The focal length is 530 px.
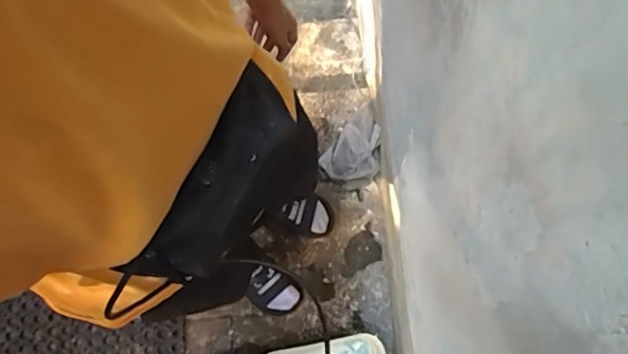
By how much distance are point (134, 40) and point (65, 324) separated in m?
1.362

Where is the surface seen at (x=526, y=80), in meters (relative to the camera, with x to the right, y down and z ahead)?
(0.138, -0.063, 0.331)

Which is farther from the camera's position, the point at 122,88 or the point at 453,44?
the point at 453,44

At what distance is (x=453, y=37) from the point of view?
0.508 metres

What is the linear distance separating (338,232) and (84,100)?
1.227 m

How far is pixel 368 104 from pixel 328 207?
31.0cm

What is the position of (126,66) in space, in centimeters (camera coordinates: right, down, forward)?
(-9.8, -5.9, 28.7)

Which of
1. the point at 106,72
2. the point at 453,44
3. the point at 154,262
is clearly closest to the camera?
the point at 106,72

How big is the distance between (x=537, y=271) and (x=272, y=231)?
3.764 ft

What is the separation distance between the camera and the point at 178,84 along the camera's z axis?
12.83 inches

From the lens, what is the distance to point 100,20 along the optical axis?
0.263m

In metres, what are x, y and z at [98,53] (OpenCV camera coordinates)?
(-0.106, -0.062, 0.269)

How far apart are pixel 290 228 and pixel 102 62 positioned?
1208 millimetres

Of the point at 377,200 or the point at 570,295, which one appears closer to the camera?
the point at 570,295

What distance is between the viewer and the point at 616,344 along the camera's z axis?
9.96 inches

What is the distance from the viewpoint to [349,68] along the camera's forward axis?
1.708m

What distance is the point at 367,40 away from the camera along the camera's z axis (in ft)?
5.444

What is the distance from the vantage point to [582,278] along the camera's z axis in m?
0.282

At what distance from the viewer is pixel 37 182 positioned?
0.286 m

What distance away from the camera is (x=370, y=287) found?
143.1 cm

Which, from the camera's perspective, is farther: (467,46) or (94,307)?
(94,307)

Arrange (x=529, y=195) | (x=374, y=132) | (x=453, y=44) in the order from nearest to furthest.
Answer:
1. (x=529, y=195)
2. (x=453, y=44)
3. (x=374, y=132)

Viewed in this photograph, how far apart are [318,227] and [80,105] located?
119.9 cm
